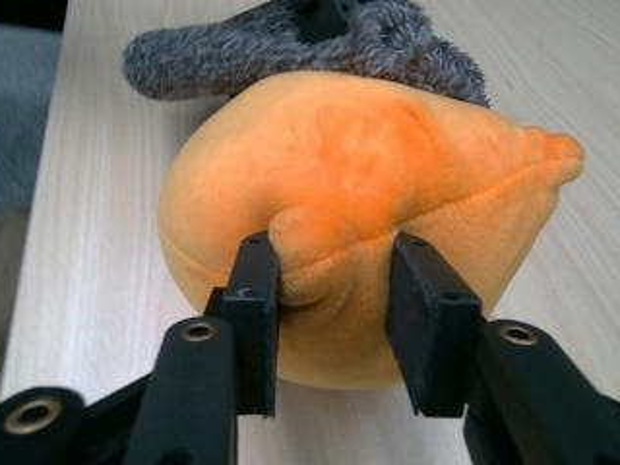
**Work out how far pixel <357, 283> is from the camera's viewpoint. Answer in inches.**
3.7 in

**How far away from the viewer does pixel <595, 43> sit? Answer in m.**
0.425 m

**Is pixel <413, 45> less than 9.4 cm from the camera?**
nope

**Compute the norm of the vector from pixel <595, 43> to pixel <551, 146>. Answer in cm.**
42.4 cm

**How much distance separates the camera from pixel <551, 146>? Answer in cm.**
10.4 cm

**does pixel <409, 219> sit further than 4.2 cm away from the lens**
yep

